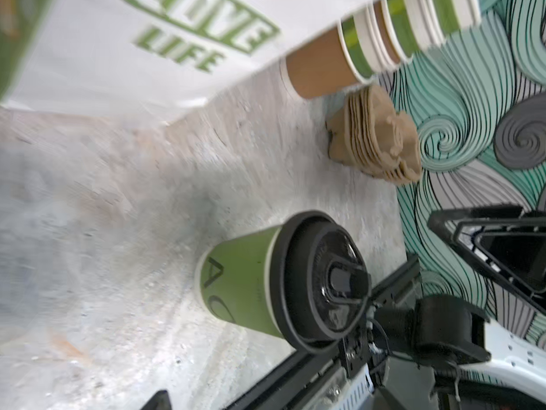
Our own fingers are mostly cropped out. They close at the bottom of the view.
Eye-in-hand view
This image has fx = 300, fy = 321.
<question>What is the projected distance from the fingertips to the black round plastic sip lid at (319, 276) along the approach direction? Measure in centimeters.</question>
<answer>The fingertips would draw even with the black round plastic sip lid at (319, 276) after a forward move of 8.7 centimeters.</answer>
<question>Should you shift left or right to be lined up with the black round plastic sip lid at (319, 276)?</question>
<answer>Aligning the TCP with the black round plastic sip lid at (319, 276) requires a shift to the right.</answer>
